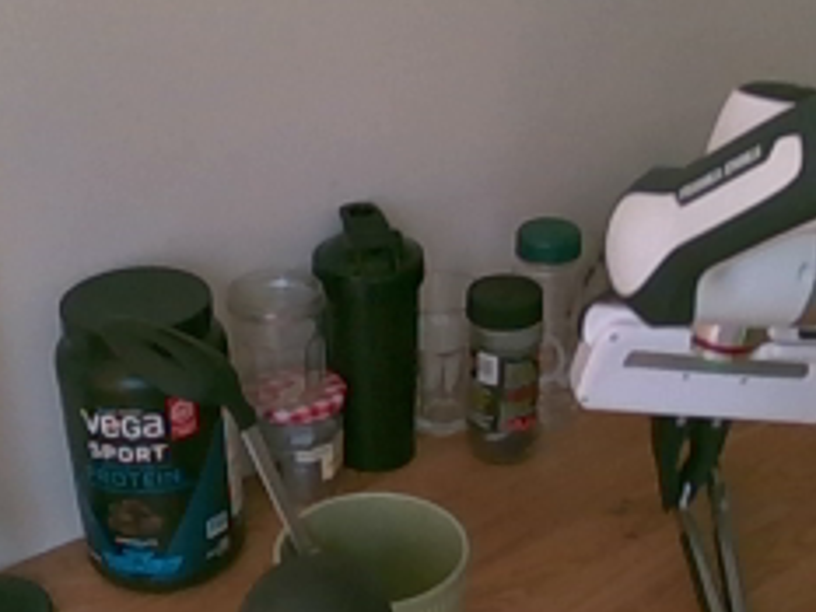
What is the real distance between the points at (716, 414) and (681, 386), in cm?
3.9
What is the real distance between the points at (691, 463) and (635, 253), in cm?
28.3
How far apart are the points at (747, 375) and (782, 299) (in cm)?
18.3
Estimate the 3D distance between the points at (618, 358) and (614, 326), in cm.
2.6
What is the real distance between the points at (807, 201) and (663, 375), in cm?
33.0
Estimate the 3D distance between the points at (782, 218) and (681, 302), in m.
0.12
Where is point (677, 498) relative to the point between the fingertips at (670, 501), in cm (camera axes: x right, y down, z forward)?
0.4, -0.3, -0.6
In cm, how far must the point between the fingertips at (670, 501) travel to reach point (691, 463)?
4.9
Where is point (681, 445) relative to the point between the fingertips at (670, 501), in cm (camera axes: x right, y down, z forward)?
-0.1, -4.6, -4.5
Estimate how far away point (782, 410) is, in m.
1.03
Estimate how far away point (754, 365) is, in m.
1.01
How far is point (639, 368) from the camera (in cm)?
100.8
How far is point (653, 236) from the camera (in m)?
0.82
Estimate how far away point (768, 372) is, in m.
1.02
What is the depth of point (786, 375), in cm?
101.9
